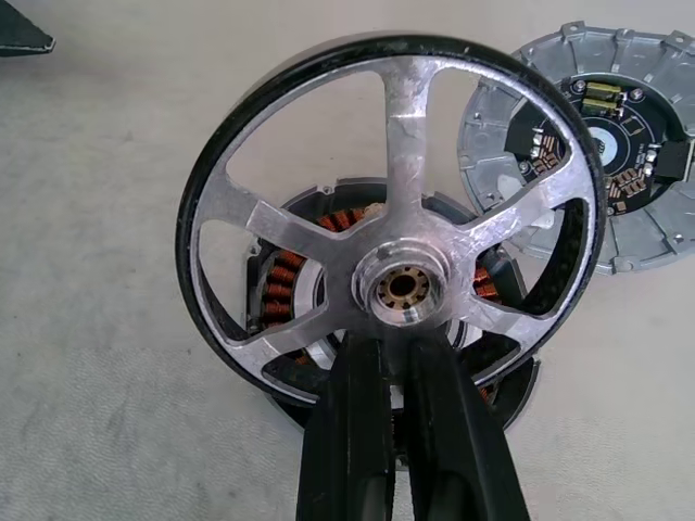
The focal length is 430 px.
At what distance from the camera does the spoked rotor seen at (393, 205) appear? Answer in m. about 0.077 meters
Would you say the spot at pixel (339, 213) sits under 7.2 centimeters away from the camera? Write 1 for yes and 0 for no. 0
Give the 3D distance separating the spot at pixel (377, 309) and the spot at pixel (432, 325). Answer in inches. about 0.5 inches
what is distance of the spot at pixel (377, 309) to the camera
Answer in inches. about 3.3 inches
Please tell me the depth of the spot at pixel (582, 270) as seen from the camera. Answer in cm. about 8.7 centimeters
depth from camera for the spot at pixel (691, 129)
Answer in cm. about 14.0 centimeters
